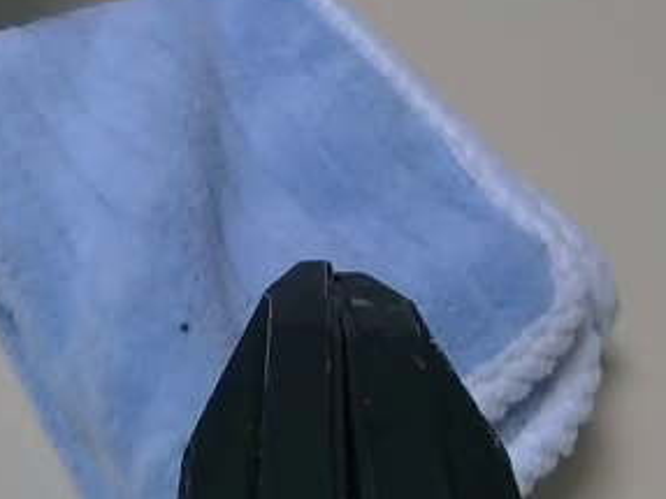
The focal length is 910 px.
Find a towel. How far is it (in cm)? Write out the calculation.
Pixel: (154, 138)
Opposite edges: (24, 381), (479, 140)
Size in the image = √((479 - 24)² + (381 - 140)²) = 515 px
Real size ≈ 12.4 cm
Depth = focal length × real size / size in the image = 910 × 12.4 / 515 = 21.9 cm
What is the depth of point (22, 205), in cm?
21.4
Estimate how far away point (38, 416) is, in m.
0.20
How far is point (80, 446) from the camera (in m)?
0.19
